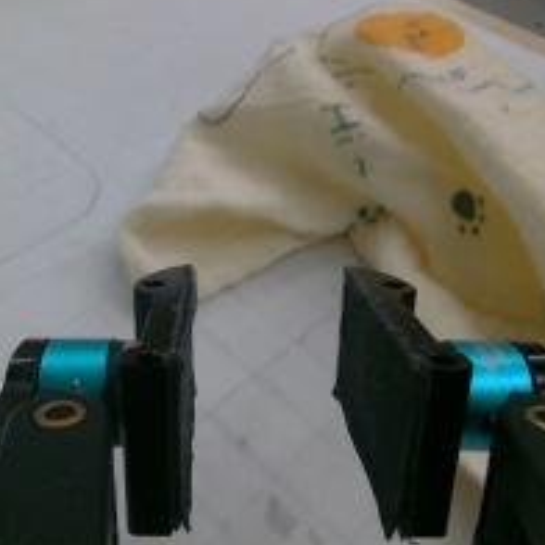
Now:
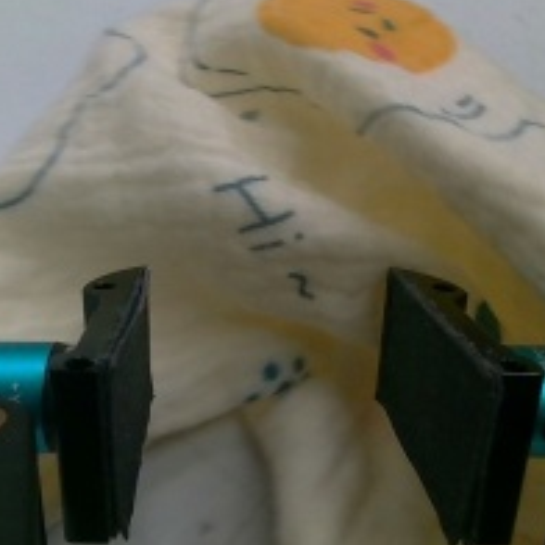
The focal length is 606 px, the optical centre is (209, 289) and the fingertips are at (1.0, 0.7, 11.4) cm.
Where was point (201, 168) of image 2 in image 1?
[316, 98]
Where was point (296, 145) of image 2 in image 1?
[372, 98]
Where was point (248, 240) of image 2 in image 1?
[334, 139]
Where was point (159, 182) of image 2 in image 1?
[294, 107]
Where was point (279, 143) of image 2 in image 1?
[363, 98]
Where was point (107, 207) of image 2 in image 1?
[267, 122]
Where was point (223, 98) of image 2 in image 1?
[335, 76]
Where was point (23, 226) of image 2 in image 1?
[225, 135]
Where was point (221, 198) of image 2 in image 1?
[323, 116]
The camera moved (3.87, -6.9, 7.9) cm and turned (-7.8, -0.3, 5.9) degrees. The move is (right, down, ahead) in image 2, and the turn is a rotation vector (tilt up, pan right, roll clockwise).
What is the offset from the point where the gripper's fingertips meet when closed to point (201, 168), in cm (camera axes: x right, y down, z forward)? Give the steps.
Same point in image 1: (316, 98)
Lens distortion: small
Without the rotation = (316, 98) rotated by (7.8, 0.3, -5.9) degrees = (300, -8)
Disparity in y = -8 − 168 = -176 px
Pixels from centre = -8 − 289 = -297 px
Depth = (focal length × move down − pixels from centre × move ahead) ÷ disparity = (606 × (-6.9) − (-297) × 7.9) ÷ (-176) = (-4181.4 − (-2346.3)) ÷ (-176) = -1835.1 ÷ (-176) = 10.4 cm
Right of the camera = (x − centre x) × depth ÷ focal length = (201 − 209) × 10.4 ÷ 606 = -0.1 cm
Down from the camera = (y − centre y) × depth ÷ focal length = (168 − 289) × 10.4 ÷ 606 = -2.1 cm
Offset = (right, down, depth) − fingertips = (-0.1, -2.1, 10.4) − (1.0, 0.7, 11.4) = (-1.1, -2.8, -1.0) cm
If I closed now, would that point be between the fingertips? no
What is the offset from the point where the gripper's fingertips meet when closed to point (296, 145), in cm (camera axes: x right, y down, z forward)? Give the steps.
Same point in image 1: (372, 98)
Lens distortion: small
Without the rotation = (372, 98) rotated by (7.8, 0.3, -5.9) degrees = (359, -15)
Disparity in y = -15 − 145 = -160 px
Pixels from centre = -15 − 289 = -304 px
Depth = (focal length × move down − pixels from centre × move ahead) ÷ disparity = (606 × (-6.9) − (-304) × 7.9) ÷ (-160) = (-4181.4 − (-2401.6)) ÷ (-160) = -1779.8 ÷ (-160) = 11.1 cm
Right of the camera = (x − centre x) × depth ÷ focal length = (296 − 209) × 11.1 ÷ 606 = 1.6 cm
Down from the camera = (y − centre y) × depth ÷ focal length = (145 − 289) × 11.1 ÷ 606 = -2.6 cm
Offset = (right, down, depth) − fingertips = (1.6, -2.6, 11.1) − (1.0, 0.7, 11.4) = (0.6, -3.3, -0.3) cm
If I closed now, would that point be between the fingertips? no
